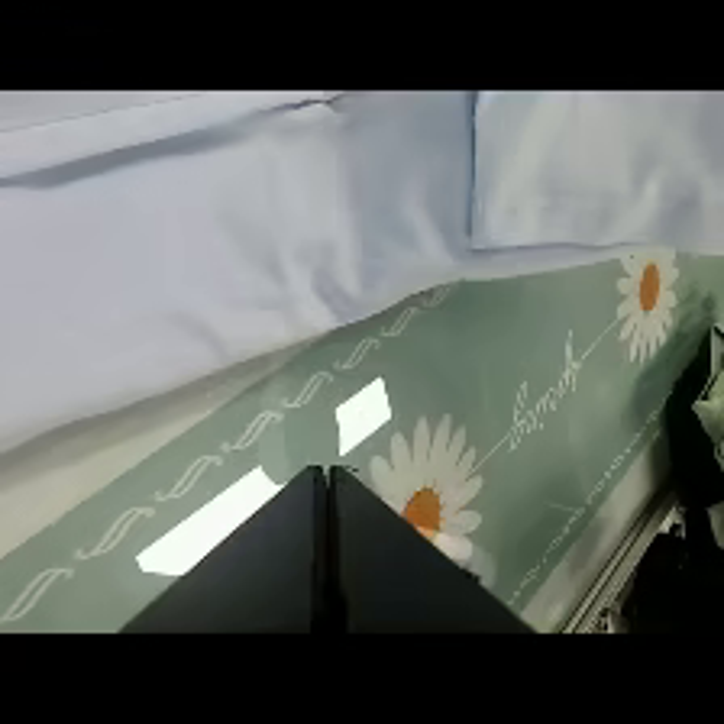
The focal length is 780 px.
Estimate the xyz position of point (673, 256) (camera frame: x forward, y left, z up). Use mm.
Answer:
(650, -282, 99)

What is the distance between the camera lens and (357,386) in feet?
1.238

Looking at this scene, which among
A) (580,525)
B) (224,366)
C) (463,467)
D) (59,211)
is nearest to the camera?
(59,211)

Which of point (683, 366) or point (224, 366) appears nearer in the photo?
point (224, 366)

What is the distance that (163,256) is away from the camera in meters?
0.290

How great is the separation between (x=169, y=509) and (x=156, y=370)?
56 mm

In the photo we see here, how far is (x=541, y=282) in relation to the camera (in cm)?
49.4

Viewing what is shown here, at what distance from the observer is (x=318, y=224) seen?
0.347 m

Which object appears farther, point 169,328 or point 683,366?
point 683,366

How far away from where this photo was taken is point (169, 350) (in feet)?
0.975

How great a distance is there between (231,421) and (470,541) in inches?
8.00

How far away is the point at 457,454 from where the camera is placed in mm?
445

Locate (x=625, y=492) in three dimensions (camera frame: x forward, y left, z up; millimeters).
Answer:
(627, -233, -96)

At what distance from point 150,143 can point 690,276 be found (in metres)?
0.547

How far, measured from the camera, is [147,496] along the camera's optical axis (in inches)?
11.67

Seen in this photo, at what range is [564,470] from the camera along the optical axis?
54.3cm

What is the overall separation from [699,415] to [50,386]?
54.7 centimetres

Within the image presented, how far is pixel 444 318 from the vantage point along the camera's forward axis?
423 millimetres

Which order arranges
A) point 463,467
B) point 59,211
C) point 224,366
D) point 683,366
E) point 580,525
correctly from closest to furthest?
point 59,211 → point 224,366 → point 463,467 → point 580,525 → point 683,366

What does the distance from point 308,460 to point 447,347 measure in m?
0.116

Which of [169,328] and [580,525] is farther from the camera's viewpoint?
[580,525]

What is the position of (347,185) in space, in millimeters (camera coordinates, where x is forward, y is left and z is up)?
(357, -5, 87)

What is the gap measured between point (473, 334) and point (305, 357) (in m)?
0.134
